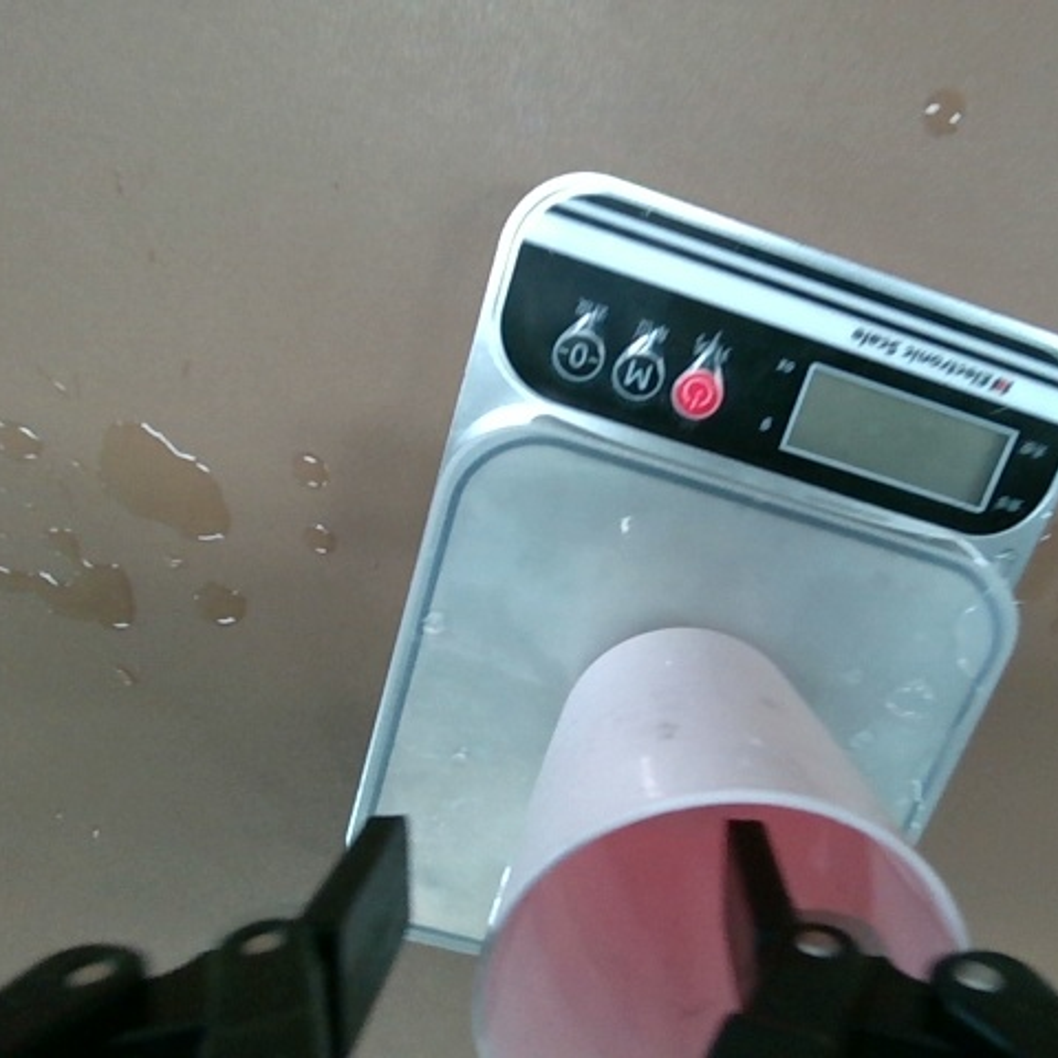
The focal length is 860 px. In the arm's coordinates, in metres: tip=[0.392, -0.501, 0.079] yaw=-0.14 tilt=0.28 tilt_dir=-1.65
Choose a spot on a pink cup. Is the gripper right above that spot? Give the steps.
Pink cup: at (682, 728)
Spot straight below the gripper: (573, 723)
Gap right in the image ≈ 0.022 m
Gap up in the image ≈ 0.028 m
Image right, in the arm's axes = (cos(yaw), sin(yaw)) = (cos(-0.14), sin(-0.14)) = (0.990, -0.140)
Image up, in the arm's axes = (-sin(yaw), cos(yaw)) = (0.140, 0.990)
Move = gap right × image right + gap up × image up = 0.022 × (0.990, -0.140) + 0.028 × (0.140, 0.990) = (0.026, 0.025) m
Target = tip + move = (0.392, -0.501) + (0.026, 0.025) = (0.418, -0.476) m
Distance to move = √(0.026² + 0.025²) = 0.036 m
Lined up (within 0.02 m)? 0.036 ≥ 0.02, so no
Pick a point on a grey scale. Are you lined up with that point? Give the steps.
Grey scale: at (569, 598)
Spot straight below the gripper: (573, 723)
Gap right in the image ≈ 0.001 m
Gap up in the image ≈ 0.030 m
Image right, in the arm's axes = (cos(yaw), sin(yaw)) = (cos(-0.14), sin(-0.14)) = (0.990, -0.140)
Image up, in the arm's axes = (-sin(yaw), cos(yaw)) = (0.140, 0.990)
Move = gap right × image right + gap up × image up = 0.001 × (0.990, -0.140) + 0.030 × (0.140, 0.990) = (0.005, 0.030) m
Target = tip + move = (0.392, -0.501) + (0.005, 0.030) = (0.397, -0.471) m
Distance to move = √(0.005² + 0.030²) = 0.030 m
Lined up (within 0.02 m)? 0.030 ≥ 0.02, so no
